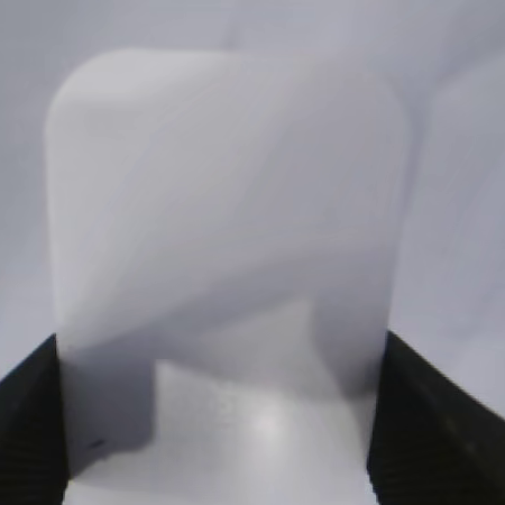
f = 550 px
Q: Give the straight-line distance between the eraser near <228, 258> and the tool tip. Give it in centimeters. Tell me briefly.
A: The separation between the fingertips and the eraser near <228, 258> measures 3.4 centimeters.
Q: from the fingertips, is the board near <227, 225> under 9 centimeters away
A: Yes
